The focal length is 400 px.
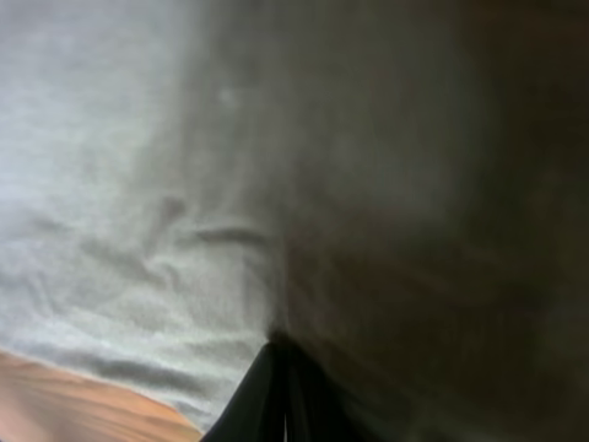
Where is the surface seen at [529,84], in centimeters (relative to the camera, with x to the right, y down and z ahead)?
(3.8, -2.2, 6.5)

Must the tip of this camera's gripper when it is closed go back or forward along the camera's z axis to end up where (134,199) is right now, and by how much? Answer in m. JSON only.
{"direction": "forward", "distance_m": 0.036}

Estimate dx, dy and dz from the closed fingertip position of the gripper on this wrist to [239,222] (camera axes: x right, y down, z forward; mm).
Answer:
(-11, -34, 7)

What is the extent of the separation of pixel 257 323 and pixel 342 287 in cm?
2.7

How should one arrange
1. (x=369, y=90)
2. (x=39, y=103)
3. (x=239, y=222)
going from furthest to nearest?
(x=39, y=103) → (x=239, y=222) → (x=369, y=90)

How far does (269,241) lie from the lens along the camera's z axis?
0.098 metres

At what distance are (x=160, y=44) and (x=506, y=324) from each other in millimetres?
104

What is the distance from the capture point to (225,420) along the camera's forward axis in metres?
0.059

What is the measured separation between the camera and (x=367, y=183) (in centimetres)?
8.3

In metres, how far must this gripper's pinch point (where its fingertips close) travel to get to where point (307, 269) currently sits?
0.024

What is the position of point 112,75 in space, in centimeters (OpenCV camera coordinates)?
(-5.3, -4.2, 11.4)

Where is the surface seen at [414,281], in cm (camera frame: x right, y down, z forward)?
(2.6, 1.3, 8.6)

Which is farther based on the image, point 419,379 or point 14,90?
point 14,90

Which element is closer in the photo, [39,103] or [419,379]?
[419,379]

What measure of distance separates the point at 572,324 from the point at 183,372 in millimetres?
107

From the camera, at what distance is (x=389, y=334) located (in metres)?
0.090

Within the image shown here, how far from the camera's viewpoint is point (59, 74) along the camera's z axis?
0.123 meters

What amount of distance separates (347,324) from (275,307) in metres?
0.019

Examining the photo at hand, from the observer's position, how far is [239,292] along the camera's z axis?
4.18 inches

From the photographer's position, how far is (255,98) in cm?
8.9

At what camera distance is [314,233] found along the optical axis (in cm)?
9.3

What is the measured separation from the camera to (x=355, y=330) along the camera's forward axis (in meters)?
0.093

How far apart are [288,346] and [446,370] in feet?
0.114

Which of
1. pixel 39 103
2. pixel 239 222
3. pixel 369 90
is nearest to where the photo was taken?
pixel 369 90

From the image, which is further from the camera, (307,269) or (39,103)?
(39,103)

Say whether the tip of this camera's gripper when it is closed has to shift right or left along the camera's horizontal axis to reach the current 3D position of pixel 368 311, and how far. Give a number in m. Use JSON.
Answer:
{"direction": "right", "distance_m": 0.019}
